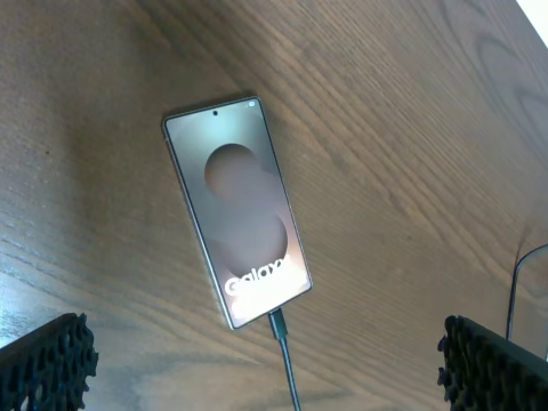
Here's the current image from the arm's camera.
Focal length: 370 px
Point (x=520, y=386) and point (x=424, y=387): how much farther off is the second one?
0.333 m
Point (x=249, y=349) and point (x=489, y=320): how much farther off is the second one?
0.175 m
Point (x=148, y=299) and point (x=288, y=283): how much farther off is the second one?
0.045 m
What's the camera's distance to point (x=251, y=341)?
0.294 m
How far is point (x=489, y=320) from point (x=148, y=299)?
0.427 m
